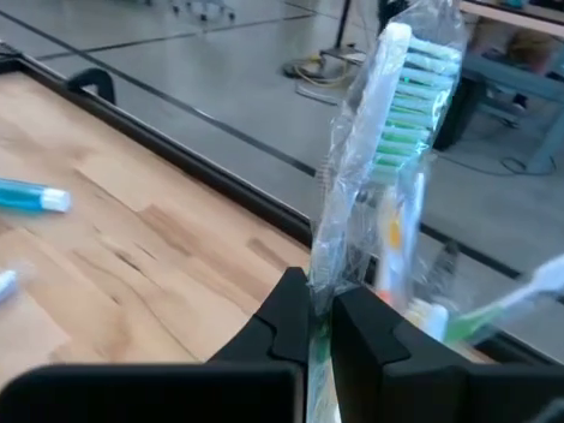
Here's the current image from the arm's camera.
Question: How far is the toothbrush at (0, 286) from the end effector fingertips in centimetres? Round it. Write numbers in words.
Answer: thirty-two centimetres

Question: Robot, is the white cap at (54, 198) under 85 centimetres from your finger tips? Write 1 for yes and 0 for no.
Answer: 1

